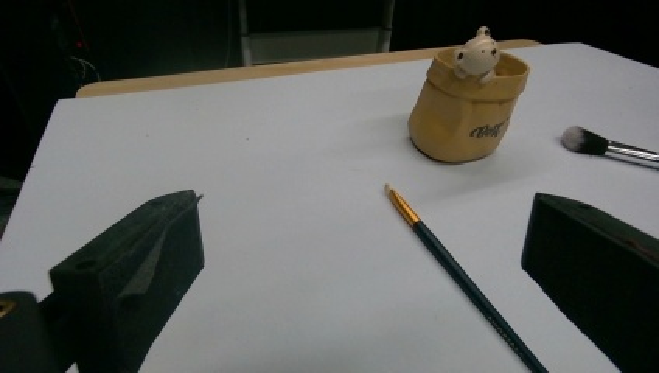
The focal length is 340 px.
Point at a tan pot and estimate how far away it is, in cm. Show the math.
Location: (459, 122)
Edge pixels: (423, 87), (508, 120)
Size in the image = √((508 - 423)² + (120 - 87)²) = 91 px
True size ≈ 7.5 cm
Depth = focal length · true size / size in the image = 340 · 7.5 / 91 = 28.0 cm
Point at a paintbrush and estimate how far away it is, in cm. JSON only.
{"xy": [437, 250], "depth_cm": 21.1}
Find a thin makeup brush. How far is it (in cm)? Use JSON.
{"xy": [580, 140], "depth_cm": 31.0}
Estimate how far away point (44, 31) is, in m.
1.07
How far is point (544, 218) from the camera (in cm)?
8.5
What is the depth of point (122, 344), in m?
0.06
